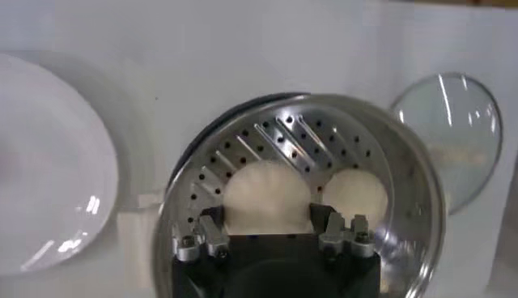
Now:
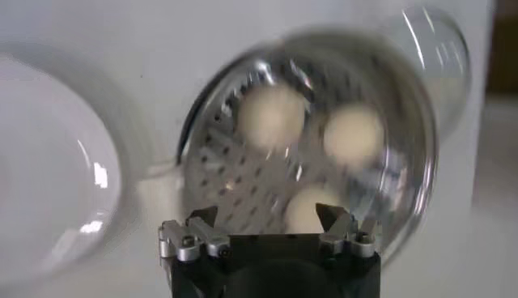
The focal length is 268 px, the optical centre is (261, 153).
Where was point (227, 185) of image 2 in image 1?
hidden
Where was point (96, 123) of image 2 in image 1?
[102, 139]
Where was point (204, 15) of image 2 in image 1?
[223, 49]
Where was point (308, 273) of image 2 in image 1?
on the gripper
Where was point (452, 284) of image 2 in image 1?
out of view
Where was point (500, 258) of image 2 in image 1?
out of view
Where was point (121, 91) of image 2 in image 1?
[132, 110]
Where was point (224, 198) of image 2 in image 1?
hidden
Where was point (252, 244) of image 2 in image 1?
on the gripper
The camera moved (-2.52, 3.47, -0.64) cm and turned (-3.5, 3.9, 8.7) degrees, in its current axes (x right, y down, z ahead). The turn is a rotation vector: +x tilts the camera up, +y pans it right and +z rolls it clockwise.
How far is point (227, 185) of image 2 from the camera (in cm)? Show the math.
In image 1: hidden, so can't triangulate
Estimated depth ≈ 31.5 cm
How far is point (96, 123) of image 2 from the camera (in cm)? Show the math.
In image 1: (102, 139)
Lens distortion: small
Without the rotation = (102, 139) rotated by (3.5, -3.9, -8.7) degrees = (74, 148)
Disparity in y = 148 − 123 = 25 px
Pixels from centre = 148 − 153 = -5 px
Depth = (focal length × move down − pixels from centre × move ahead) ÷ disparity = (268 × 3.47 − (-5) × (-0.64)) ÷ 25 = (929.96 − 3.2) ÷ 25 = 926.76 ÷ 25 = 37.1 cm
